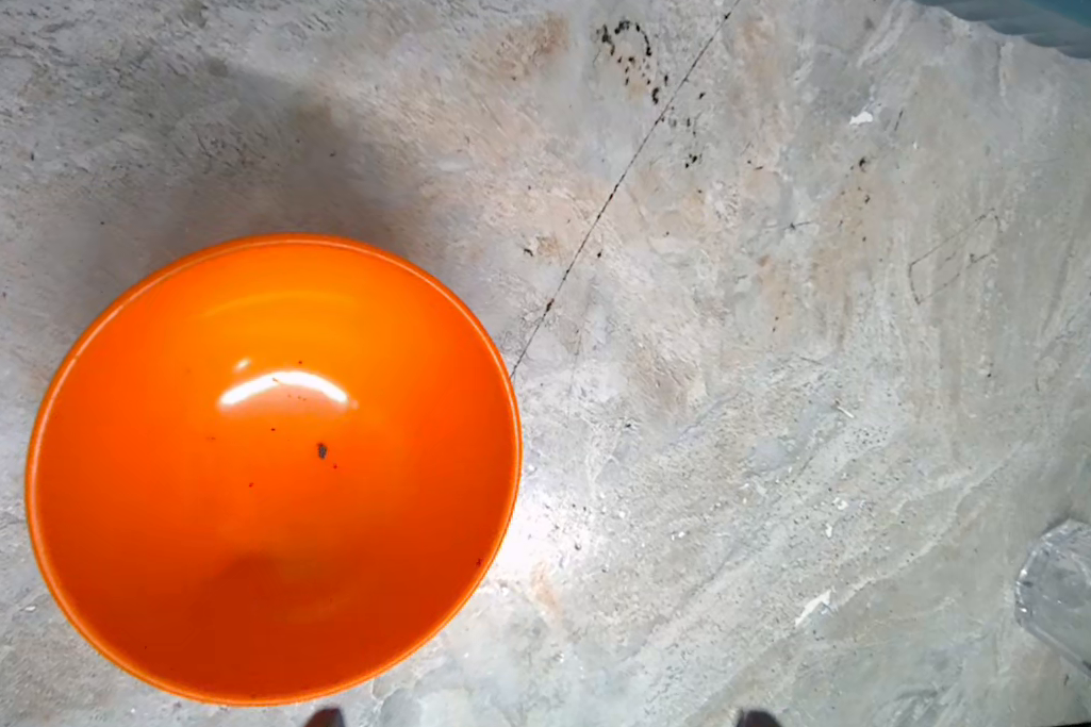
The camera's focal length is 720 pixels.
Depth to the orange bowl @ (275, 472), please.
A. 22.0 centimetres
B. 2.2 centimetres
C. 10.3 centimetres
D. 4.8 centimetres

A

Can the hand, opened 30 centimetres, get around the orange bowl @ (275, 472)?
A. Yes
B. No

A

